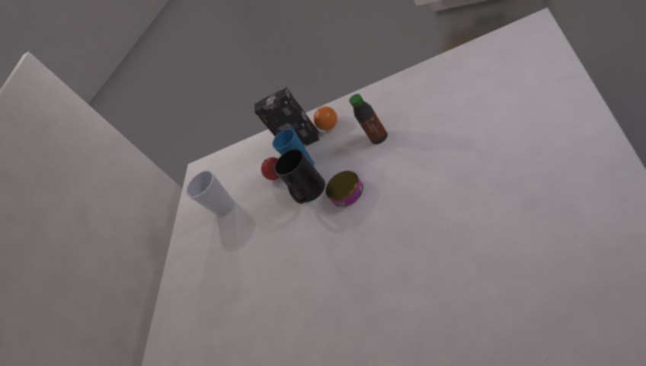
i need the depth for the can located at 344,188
Close to 1.16 m.
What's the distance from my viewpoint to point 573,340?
Around 0.77 m.
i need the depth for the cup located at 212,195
Looks like 1.31 m.
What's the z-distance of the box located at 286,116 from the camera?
Around 1.31 m.
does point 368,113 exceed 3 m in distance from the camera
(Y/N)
N
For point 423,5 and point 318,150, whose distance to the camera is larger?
Point 423,5, by depth.
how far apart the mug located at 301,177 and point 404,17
It's about 1.82 m.
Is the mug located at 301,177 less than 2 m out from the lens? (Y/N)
Y
